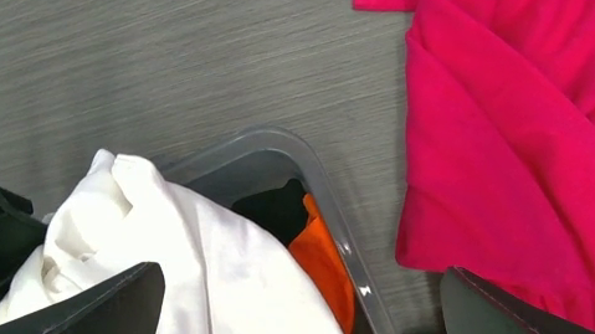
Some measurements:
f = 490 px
**Which way should the gripper move sideways to get away from the red cloth located at [527, 34], left or right?**
left

**Would a 10 cm advance of the gripper leave its fingertips short of the spot where they're even with the red cloth located at [527, 34]? Answer yes or no.**
yes

